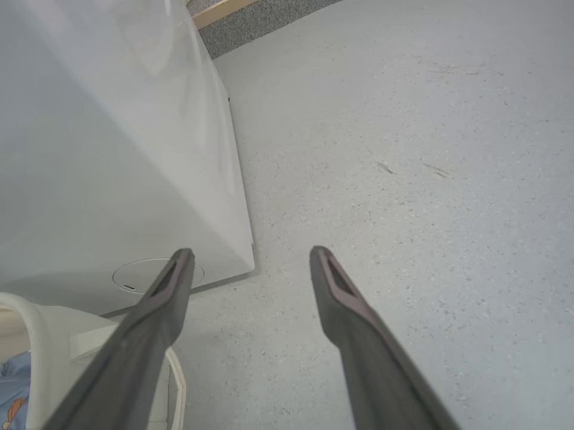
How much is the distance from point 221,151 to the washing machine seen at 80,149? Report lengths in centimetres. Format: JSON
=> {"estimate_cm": 23.8}
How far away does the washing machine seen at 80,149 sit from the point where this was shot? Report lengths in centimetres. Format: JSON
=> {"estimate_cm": 18.3}
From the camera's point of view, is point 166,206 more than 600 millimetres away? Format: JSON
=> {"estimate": false}
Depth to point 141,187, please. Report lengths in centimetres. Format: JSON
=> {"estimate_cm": 22.4}
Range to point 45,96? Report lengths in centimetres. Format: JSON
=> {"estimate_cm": 15.0}
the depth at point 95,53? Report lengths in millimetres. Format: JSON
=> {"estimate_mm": 168}
